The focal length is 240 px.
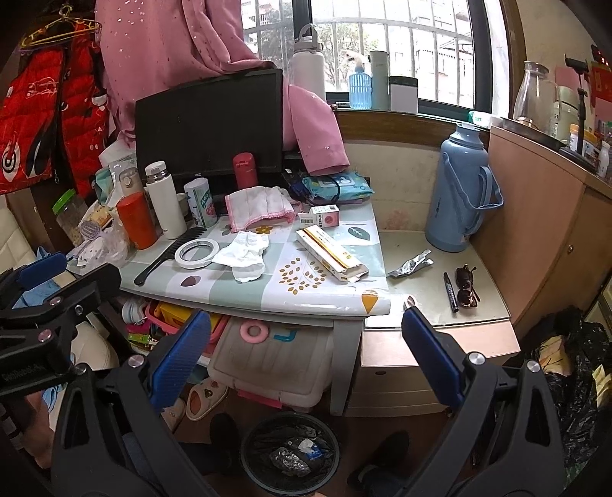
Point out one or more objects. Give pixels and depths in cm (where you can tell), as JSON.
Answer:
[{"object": "opened yellow-and-white carton", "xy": [331, 258], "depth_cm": 41.3}, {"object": "black-lined trash bin", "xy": [292, 451]}, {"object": "small table", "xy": [245, 294], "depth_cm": 37.3}, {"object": "blue thermos", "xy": [461, 191], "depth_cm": 48.7}, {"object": "crumpled white tissue", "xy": [245, 255], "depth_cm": 43.6}, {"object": "silver foil wrapper", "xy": [410, 265], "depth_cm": 58.4}]

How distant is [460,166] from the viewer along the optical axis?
0.492 meters

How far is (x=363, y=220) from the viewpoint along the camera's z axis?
0.555 metres

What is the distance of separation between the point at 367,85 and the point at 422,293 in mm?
622

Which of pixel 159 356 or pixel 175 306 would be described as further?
pixel 175 306

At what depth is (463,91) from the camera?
649 millimetres

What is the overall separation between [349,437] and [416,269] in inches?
27.56

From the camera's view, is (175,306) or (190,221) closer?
(175,306)

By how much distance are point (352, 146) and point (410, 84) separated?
27.9 centimetres

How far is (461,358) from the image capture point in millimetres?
67

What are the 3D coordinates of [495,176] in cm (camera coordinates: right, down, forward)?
(54.9, -20.2, 50.2)

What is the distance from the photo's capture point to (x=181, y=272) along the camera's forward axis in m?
0.439

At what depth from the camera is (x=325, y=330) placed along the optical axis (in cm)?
54.1

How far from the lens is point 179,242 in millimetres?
530

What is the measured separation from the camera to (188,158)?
0.613 m

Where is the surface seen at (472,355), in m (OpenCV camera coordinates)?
(0.061, 0.041, 0.064)

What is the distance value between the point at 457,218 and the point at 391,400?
0.556 m

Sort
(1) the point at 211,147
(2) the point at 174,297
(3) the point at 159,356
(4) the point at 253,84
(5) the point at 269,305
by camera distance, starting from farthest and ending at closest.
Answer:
1. (1) the point at 211,147
2. (4) the point at 253,84
3. (2) the point at 174,297
4. (5) the point at 269,305
5. (3) the point at 159,356
